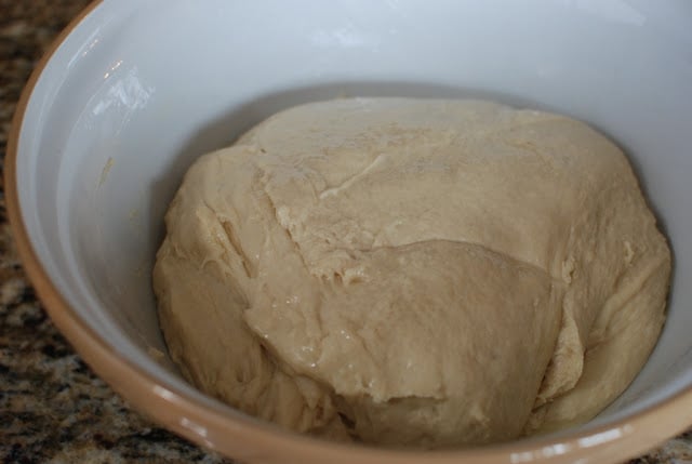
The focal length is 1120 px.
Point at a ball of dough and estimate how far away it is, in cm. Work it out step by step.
Pixel: (413, 272)
Edge pixels: (154, 272), (668, 272)
Size in pixels = 668 - 154 = 514 px
Real size ≈ 19.0 cm
Distance from the camera = focal length × real size / size in pixels = 1120 × 19.0 / 514 = 41.4 cm
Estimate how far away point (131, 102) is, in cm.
43.7
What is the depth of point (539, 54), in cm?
48.9
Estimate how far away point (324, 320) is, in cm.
39.3
